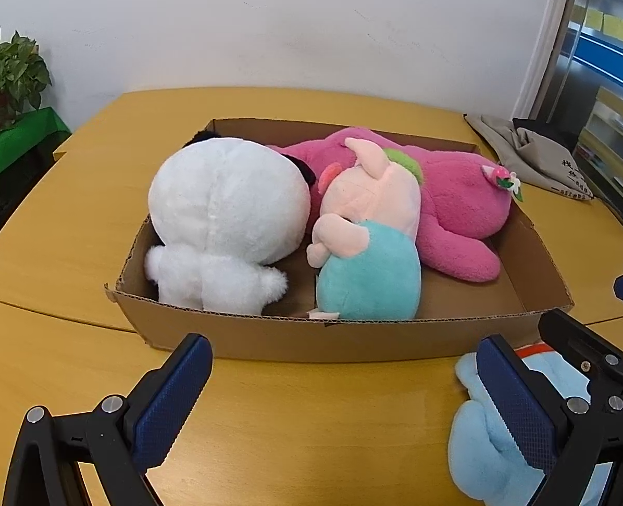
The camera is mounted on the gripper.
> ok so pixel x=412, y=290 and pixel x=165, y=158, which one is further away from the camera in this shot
pixel x=165, y=158
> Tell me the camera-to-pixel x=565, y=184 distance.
about 23.2 inches
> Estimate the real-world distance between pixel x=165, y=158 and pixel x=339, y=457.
about 21.2 inches
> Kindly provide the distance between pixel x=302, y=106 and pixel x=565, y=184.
about 27.3 inches
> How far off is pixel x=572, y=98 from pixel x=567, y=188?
about 17.6 inches
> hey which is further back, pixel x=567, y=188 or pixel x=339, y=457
pixel x=567, y=188
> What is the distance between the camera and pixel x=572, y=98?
about 27.7 inches
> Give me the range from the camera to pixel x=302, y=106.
about 29.3 inches
